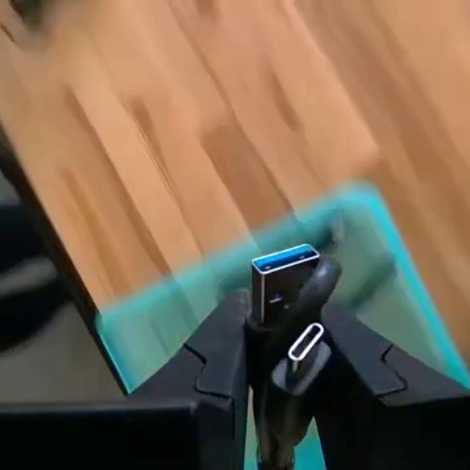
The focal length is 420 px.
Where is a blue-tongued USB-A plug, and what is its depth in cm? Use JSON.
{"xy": [281, 269], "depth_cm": 8.4}
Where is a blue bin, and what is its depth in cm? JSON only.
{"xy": [148, 324], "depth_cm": 41.6}
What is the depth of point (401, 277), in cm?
36.3
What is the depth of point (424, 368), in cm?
6.6
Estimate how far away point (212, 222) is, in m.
0.405
